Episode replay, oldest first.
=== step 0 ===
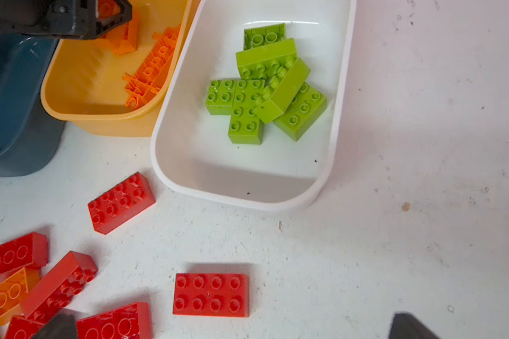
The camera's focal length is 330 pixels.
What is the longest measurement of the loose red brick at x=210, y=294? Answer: In the real world, the longest dimension of the loose red brick at x=210, y=294 is about 66 millimeters.
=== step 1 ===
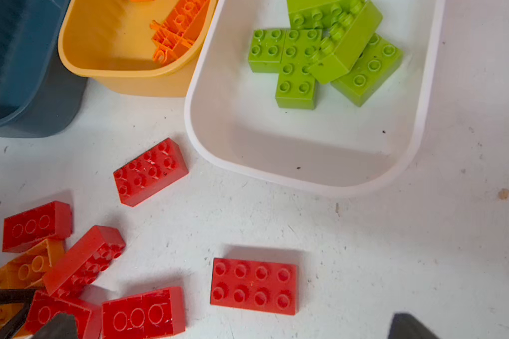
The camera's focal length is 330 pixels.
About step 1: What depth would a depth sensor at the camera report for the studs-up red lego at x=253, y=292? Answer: The estimated depth of the studs-up red lego at x=253, y=292 from the camera is 243 millimeters.
